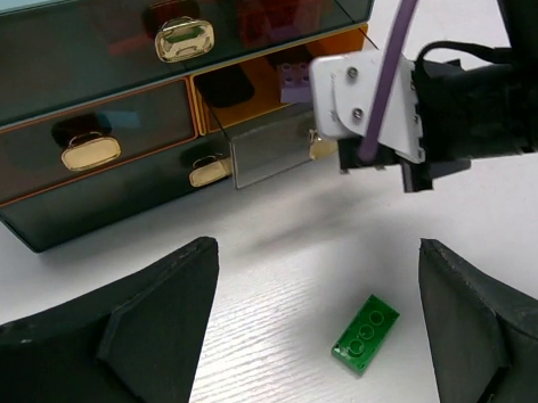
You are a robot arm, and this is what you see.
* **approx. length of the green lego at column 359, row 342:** 2.6 in
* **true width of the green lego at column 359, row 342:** 1.2 in
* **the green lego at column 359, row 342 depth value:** 15.3 in
